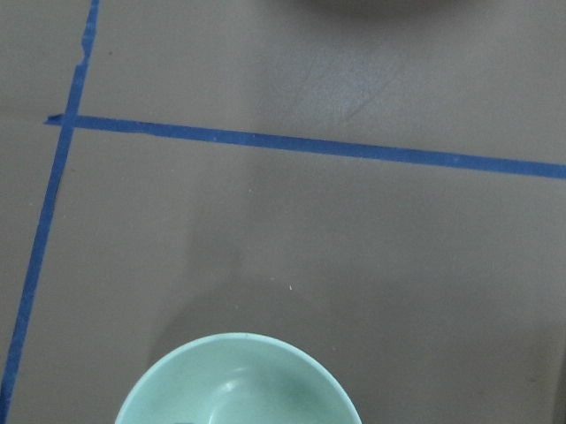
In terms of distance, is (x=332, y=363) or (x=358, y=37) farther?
(x=358, y=37)

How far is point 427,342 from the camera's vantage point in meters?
0.264

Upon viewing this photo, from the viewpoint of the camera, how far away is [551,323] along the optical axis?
0.261 meters

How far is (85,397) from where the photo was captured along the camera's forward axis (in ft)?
0.888

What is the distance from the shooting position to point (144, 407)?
0.737ft

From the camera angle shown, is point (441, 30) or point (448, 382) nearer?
point (448, 382)

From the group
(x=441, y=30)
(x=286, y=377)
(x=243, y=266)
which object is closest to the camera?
(x=286, y=377)

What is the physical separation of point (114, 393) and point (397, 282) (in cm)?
20.1

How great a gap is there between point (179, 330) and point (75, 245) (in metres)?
0.096

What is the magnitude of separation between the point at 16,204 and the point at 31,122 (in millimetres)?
63

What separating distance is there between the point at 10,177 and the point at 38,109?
55mm

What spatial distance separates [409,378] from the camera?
26.1 cm

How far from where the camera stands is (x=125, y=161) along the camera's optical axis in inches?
11.68

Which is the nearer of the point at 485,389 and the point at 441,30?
the point at 485,389

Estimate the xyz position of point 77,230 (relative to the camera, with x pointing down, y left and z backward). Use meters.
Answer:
(0.014, 0.147, -0.290)

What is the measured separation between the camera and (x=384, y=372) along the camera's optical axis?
10.32 inches

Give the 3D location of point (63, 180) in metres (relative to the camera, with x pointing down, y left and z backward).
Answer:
(-0.022, 0.161, -0.297)

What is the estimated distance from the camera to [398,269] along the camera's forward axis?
0.272 m

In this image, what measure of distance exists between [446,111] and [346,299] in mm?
149

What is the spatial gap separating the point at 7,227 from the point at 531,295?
0.363m

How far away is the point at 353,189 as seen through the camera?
0.283m

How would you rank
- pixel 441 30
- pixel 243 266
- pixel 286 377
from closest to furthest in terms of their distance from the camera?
pixel 286 377 → pixel 243 266 → pixel 441 30

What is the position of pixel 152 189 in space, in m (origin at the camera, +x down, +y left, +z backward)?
(-0.015, 0.094, -0.292)
